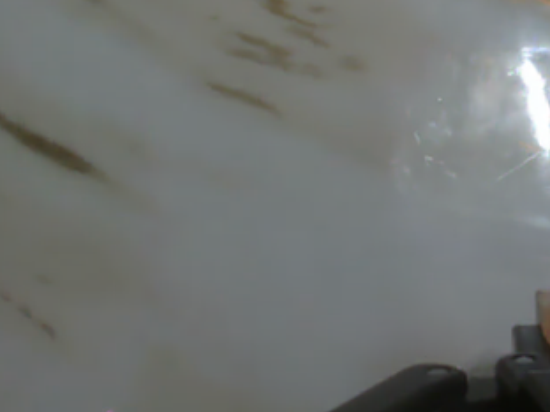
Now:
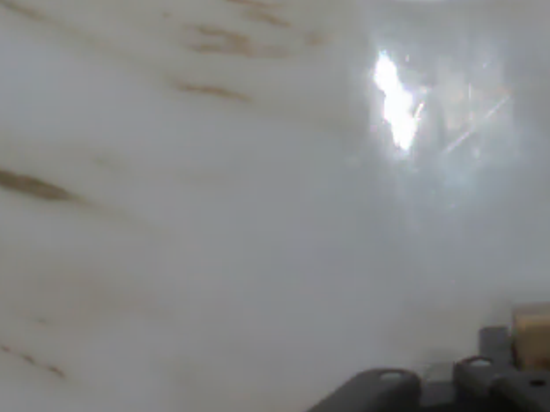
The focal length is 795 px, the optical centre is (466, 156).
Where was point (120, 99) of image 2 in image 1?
[156, 91]
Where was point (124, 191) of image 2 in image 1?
[142, 181]
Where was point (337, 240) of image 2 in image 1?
[334, 271]
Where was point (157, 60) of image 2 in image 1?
[198, 60]
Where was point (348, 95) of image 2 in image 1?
[373, 128]
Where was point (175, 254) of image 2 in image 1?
[177, 253]
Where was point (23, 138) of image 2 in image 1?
[61, 112]
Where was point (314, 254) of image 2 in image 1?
[309, 281]
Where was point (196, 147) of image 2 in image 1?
[218, 151]
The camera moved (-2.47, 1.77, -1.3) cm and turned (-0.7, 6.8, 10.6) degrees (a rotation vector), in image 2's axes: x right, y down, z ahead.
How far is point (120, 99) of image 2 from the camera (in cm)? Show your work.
Match in image 1: (156, 91)
Lens distortion: small
Without the rotation = (156, 91) rotated by (0.7, -6.8, -10.6) degrees = (34, 148)
Shift in x = 34 - 120 = -86 px
Pixels from centre = 34 - 466 = -432 px
Depth = (focal length · move right - pixels from centre · move ahead) / shift = (795 · (-2.47) - (-432) · (-1.3)) / (-86) = (-1963.65 - 561.6) / (-86) = -2525.25 / (-86) = 29.4 cm
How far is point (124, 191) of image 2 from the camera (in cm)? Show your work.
Match in image 1: (142, 181)
Lens distortion: small
Without the rotation = (142, 181) rotated by (0.7, -6.8, -10.6) degrees = (37, 244)
Shift in x = 37 - 124 = -87 px
Pixels from centre = 37 - 466 = -429 px
Depth = (focal length · move right - pixels from centre · move ahead) / shift = (795 · (-2.47) - (-429) · (-1.3)) / (-87) = (-1963.65 - 557.7) / (-87) = -2521.35 / (-87) = 29.0 cm
